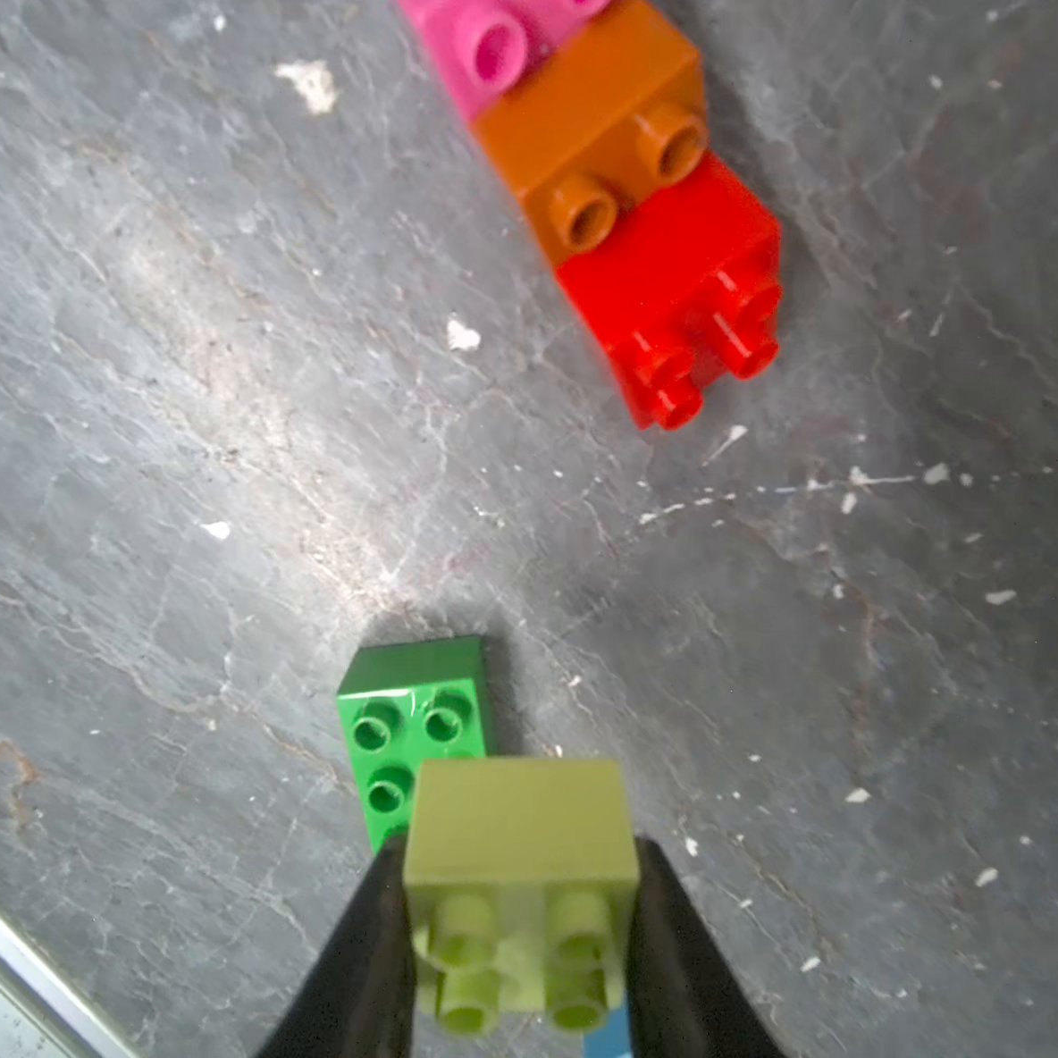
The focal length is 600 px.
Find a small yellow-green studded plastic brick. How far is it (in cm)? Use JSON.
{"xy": [518, 869], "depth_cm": 8.1}
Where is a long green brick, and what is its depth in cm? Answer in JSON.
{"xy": [411, 694], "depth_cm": 13.3}
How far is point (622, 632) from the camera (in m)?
0.15
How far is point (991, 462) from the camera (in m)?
0.14
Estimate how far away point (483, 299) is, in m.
0.13
